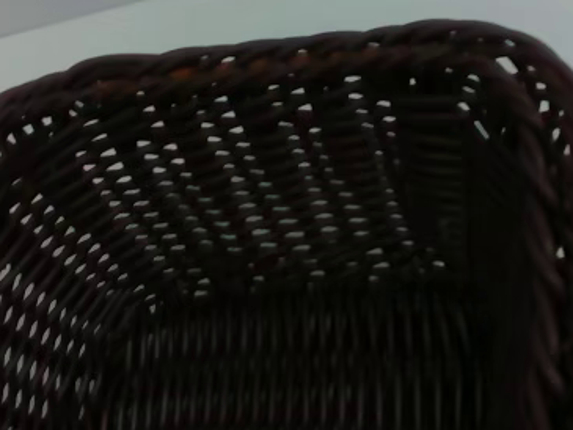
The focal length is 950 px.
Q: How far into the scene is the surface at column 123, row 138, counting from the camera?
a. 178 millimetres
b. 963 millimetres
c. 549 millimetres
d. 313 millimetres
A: d.
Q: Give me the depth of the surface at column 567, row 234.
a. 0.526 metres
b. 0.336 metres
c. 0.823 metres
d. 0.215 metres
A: d.
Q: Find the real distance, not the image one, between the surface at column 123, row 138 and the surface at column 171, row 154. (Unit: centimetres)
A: 1.7 centimetres
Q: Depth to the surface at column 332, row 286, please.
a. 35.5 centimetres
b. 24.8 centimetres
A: a.
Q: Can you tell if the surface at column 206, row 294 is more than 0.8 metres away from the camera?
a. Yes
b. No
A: b.
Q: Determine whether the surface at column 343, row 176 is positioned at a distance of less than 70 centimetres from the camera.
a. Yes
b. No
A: a.
